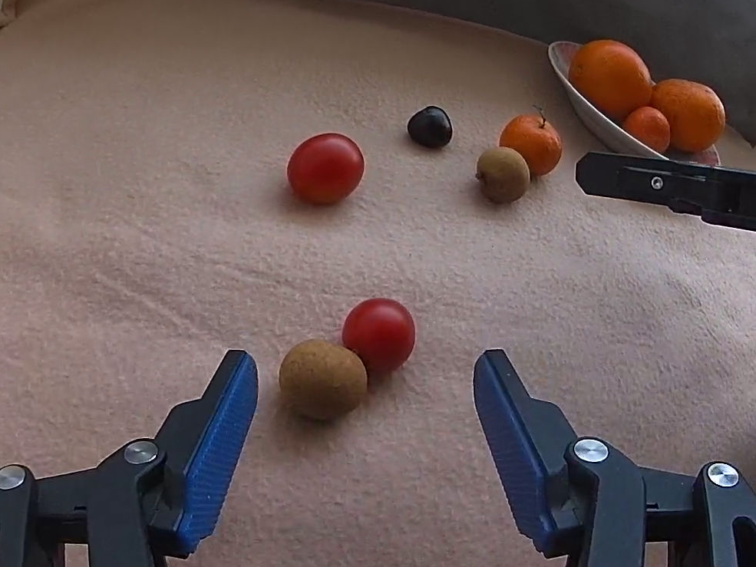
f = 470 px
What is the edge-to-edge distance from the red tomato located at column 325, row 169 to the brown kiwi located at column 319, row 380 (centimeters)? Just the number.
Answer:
7.9
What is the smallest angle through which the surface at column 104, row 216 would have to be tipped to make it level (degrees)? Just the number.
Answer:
0
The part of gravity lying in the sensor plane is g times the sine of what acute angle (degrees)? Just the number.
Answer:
40
